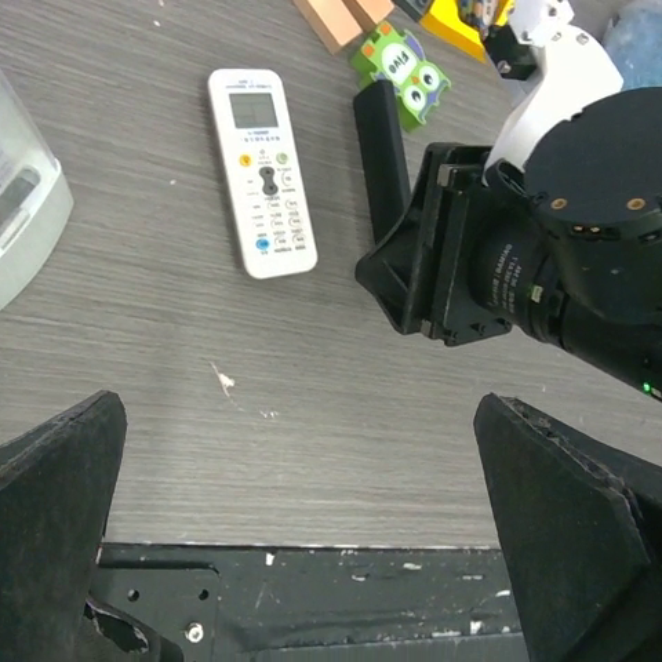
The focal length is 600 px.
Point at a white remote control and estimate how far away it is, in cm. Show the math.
Pixel: (247, 95)
Endpoints: (241, 69), (283, 274)
Span in pixels = √((283 - 241)² + (274 - 69)²) = 209 px
True span ≈ 13.1 cm
Depth = focal length · true span / span in pixels = 600 · 13.1 / 209 = 37.6 cm
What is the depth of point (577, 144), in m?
0.185
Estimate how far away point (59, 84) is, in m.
0.344
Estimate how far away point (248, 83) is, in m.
0.372
